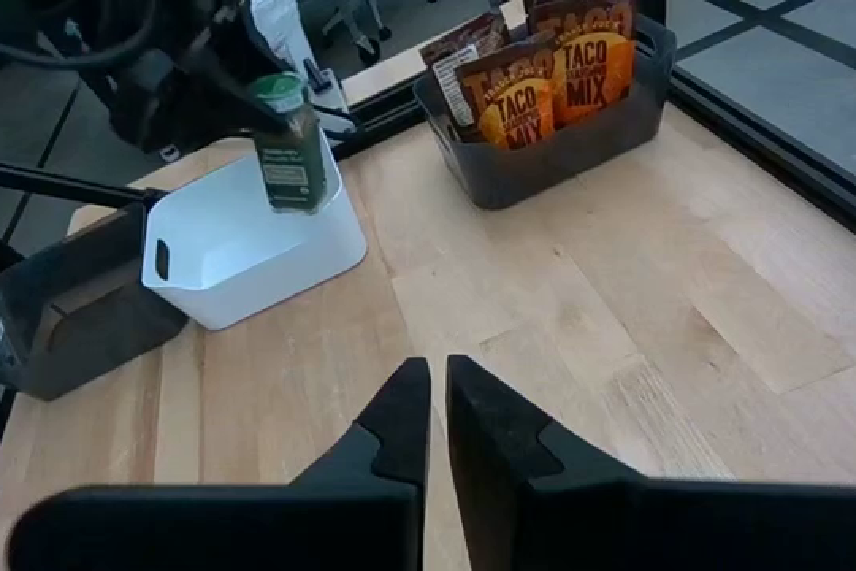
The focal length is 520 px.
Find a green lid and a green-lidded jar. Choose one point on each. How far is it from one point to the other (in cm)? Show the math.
Green lid: pixel (279, 88), depth ≈ 37.5 cm
Green-lidded jar: pixel (290, 157), depth ≈ 39.5 cm
Offset in the image plane ≈ 4.6 cm
Depth offset = 39.5 - 37.5 = 2.0 cm
Straight-line distance = √(offset in the image plane² + depth offset²) = √(4.6² + 2.0²) = 5.0 cm
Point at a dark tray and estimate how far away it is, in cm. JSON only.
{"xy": [501, 175], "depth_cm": 42.9}
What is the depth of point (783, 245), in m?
0.345
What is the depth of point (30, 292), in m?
0.562
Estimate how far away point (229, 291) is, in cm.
44.9
